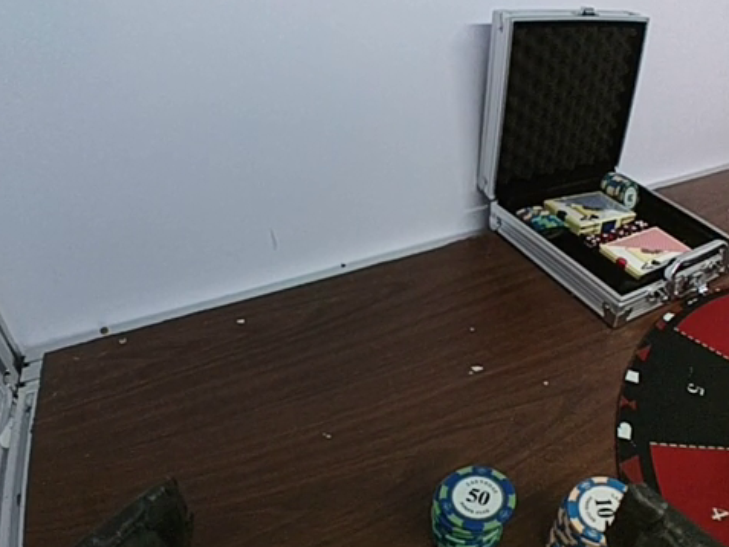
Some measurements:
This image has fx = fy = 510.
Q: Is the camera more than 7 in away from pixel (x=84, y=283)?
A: Yes.
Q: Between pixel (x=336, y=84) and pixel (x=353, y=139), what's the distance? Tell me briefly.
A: About 2.3 in, straight-line.
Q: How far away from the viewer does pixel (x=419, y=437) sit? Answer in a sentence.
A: I'd say 13.4 in.
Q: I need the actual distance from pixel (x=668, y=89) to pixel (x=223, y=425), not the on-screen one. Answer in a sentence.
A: They're about 27.0 in apart.
